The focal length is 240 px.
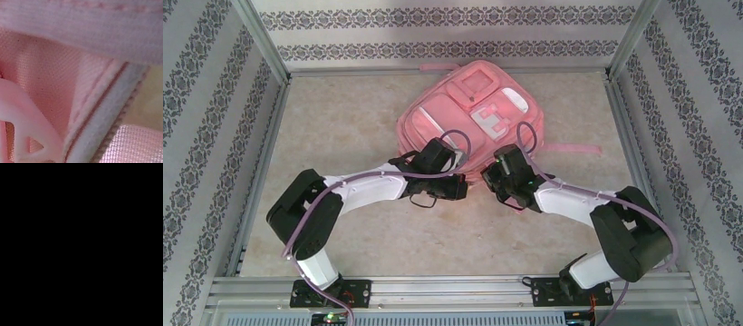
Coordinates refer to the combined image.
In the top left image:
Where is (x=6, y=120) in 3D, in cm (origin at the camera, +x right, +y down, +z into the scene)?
(-2.1, 1.1, 6.7)

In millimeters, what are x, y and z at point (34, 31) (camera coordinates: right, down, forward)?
(-14, -15, 70)

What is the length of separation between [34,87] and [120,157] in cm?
5.7

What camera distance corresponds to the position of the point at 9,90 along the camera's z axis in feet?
0.23

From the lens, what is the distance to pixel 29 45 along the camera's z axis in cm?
8.0

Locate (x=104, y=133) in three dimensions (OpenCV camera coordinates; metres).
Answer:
(0.006, 0.013, 0.062)

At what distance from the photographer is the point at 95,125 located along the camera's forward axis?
0.06m

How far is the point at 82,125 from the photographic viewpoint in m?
0.06

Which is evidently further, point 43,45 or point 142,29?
point 43,45

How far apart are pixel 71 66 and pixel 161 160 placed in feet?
0.21

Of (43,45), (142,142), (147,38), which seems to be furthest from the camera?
(142,142)

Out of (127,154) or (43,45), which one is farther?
(127,154)

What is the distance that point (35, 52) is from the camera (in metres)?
0.08

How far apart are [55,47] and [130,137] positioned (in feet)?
0.20

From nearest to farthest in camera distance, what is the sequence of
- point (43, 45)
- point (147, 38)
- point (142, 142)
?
point (147, 38) < point (43, 45) < point (142, 142)

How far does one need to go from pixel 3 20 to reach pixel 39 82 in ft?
0.08

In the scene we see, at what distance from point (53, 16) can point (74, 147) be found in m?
0.04

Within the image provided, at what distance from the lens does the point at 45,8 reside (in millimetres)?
67

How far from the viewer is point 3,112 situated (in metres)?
0.07

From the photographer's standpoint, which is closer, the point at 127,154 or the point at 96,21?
the point at 96,21

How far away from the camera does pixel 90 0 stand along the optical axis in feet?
0.20

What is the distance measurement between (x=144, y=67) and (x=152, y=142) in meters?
0.06

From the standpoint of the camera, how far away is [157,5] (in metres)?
0.06
